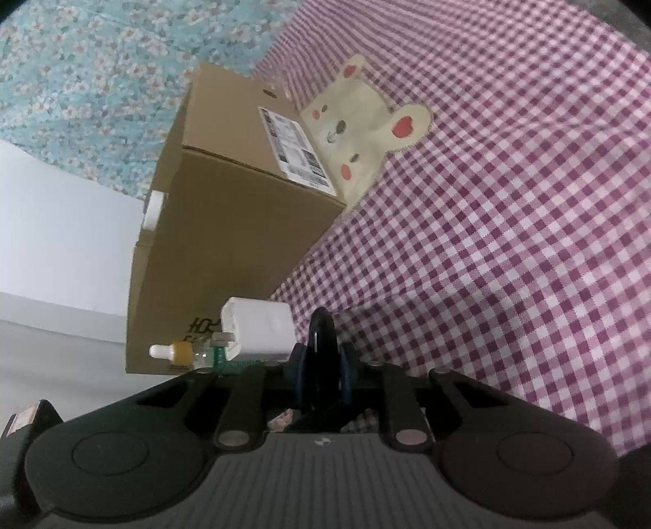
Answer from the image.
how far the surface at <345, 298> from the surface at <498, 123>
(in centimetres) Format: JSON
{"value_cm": 13}

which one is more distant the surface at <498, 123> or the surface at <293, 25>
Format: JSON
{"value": "surface at <293, 25>"}

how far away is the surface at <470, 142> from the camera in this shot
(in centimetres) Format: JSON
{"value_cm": 13}

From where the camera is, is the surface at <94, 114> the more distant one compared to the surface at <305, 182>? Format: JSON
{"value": true}

